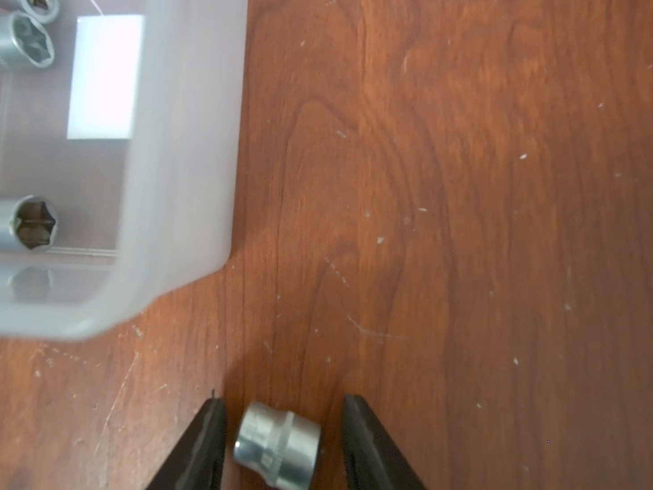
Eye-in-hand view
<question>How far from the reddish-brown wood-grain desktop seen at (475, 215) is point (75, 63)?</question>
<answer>154 mm.</answer>
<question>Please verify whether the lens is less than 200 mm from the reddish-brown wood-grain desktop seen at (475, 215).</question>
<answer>Yes.</answer>
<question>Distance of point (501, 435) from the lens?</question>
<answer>103 mm.</answer>
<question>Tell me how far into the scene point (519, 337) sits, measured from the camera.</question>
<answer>106 mm.</answer>
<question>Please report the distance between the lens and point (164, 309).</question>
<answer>97 mm.</answer>
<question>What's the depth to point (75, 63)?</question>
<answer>101 mm.</answer>
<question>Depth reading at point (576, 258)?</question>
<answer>111 mm.</answer>
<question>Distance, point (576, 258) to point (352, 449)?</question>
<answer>93 mm.</answer>
